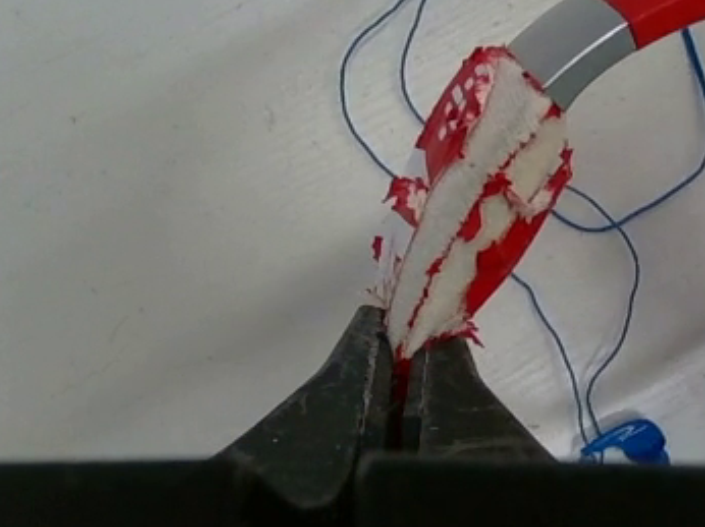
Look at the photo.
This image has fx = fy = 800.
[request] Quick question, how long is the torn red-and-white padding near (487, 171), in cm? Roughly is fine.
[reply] 4 cm
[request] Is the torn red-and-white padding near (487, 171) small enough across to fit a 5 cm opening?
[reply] yes
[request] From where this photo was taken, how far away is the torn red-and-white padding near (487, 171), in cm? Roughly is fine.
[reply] 11 cm
